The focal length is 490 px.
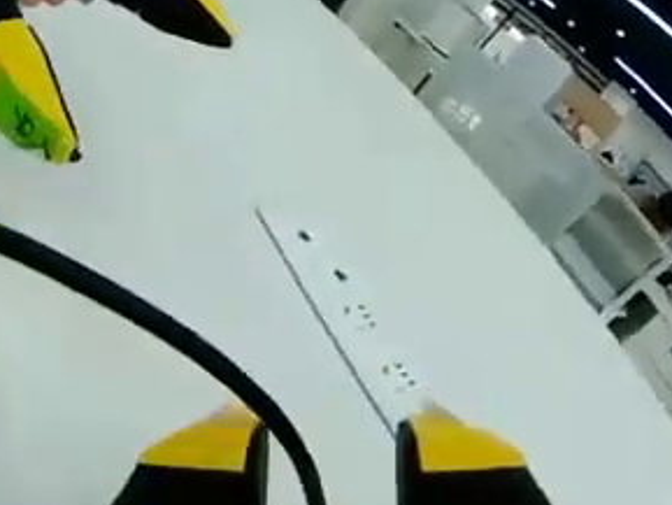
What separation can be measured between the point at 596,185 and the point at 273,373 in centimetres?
98.2

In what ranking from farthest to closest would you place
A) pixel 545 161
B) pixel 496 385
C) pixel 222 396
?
1. pixel 545 161
2. pixel 496 385
3. pixel 222 396

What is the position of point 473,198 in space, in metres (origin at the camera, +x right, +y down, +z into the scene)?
(0.187, -0.070, 0.649)

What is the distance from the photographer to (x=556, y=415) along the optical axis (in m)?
0.372

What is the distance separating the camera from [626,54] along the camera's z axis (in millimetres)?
4201

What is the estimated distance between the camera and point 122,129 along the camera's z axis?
0.254m

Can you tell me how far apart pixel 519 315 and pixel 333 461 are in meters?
0.324

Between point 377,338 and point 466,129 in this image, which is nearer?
point 377,338

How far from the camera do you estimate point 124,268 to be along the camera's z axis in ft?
0.648

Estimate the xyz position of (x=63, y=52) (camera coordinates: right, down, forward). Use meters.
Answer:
(-0.175, -0.122, 0.260)

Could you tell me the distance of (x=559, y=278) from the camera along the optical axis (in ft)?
2.265

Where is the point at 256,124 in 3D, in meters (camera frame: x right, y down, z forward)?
(-0.062, -0.099, 0.372)

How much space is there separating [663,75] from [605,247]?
368.2cm

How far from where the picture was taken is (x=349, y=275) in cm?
31.3

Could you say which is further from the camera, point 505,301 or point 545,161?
point 545,161

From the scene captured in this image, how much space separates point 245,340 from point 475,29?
242.6cm

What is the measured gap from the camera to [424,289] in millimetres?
368

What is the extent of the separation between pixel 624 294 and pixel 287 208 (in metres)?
1.864

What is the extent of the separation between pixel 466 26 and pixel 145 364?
8.077 feet

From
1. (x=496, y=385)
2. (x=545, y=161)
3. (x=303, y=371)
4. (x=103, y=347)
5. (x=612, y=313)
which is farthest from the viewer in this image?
(x=612, y=313)

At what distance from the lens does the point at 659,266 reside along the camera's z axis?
160.0cm

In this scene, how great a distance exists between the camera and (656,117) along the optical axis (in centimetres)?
434.9

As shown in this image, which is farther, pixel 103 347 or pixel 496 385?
pixel 496 385
